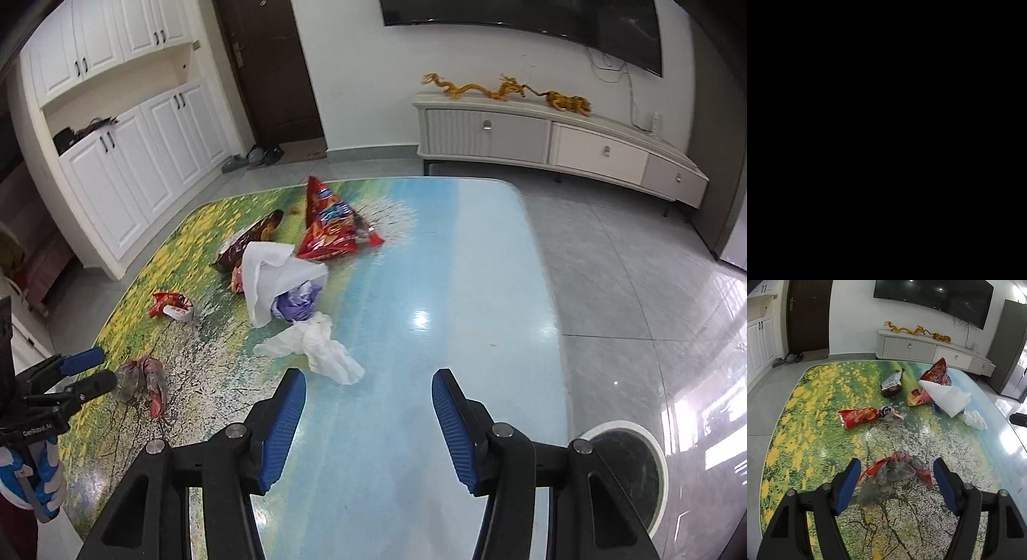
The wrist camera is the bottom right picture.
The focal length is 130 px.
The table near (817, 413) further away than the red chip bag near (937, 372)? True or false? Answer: False
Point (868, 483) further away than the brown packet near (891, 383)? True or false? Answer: False
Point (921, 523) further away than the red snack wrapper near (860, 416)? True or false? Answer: False
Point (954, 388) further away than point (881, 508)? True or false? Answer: True
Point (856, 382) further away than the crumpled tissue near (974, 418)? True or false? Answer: True
